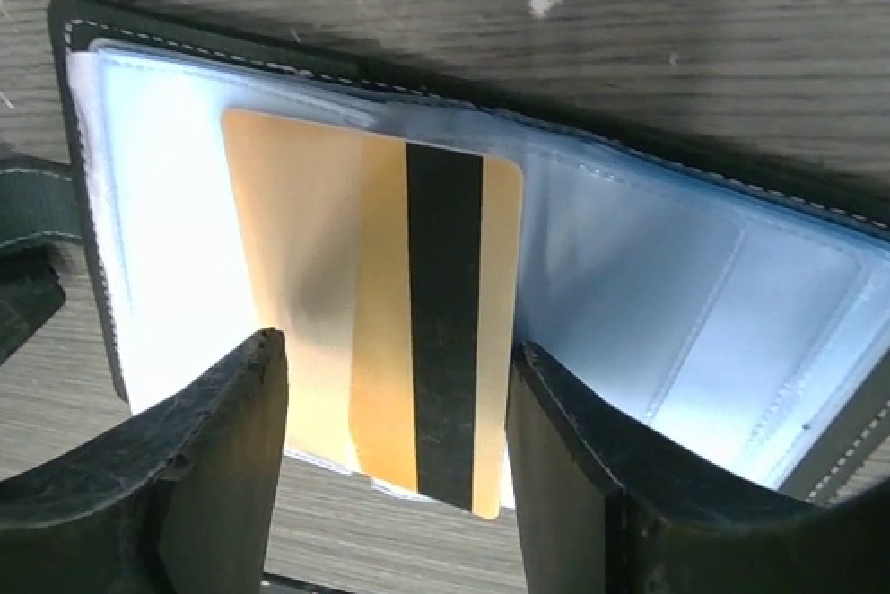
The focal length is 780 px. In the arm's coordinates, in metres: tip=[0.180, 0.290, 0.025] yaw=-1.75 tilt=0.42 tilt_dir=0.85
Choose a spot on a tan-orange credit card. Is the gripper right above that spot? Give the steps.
Tan-orange credit card: at (381, 218)
Spot straight below the gripper: (398, 346)
Offset right in the picture ≈ -0.003 m
Offset up in the picture ≈ 0.029 m
Picture right, in the arm's axes = (cos(yaw), sin(yaw)) = (cos(-1.75), sin(-1.75)) = (-0.178, -0.984)
Picture up, in the arm's axes = (-sin(yaw), cos(yaw)) = (0.984, -0.178)
Move = offset right × picture right + offset up × picture up = -0.003 × (-0.178, -0.984) + 0.029 × (0.984, -0.178) = (0.029, -0.002) m
New position = tip + move = (0.180, 0.290) + (0.029, -0.002) = (0.209, 0.288) m
Distance to move = √(0.029² + (-0.002)²) = 0.029 m
Lined up (within 0.02 m)? 0.029 ≥ 0.02, so no
